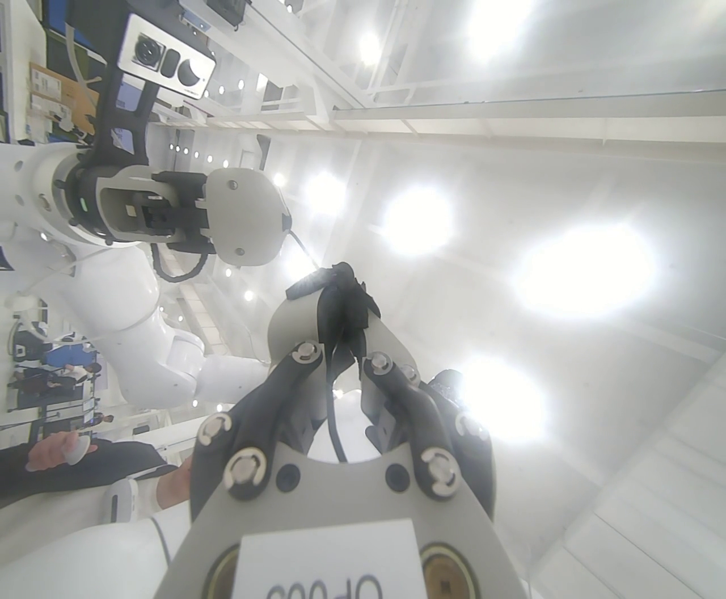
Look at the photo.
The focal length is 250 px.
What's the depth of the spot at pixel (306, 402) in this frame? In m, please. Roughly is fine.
The spot at pixel (306, 402) sits about 0.09 m away.
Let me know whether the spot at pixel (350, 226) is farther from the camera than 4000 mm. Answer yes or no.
Yes.
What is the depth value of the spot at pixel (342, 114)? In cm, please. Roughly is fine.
Its depth is about 511 cm.
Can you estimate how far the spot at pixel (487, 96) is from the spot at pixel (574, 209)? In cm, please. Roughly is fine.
approx 204 cm
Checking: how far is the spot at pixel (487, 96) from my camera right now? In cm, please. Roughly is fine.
Estimated at 368 cm.
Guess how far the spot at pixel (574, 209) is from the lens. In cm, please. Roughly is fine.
Its depth is about 352 cm.
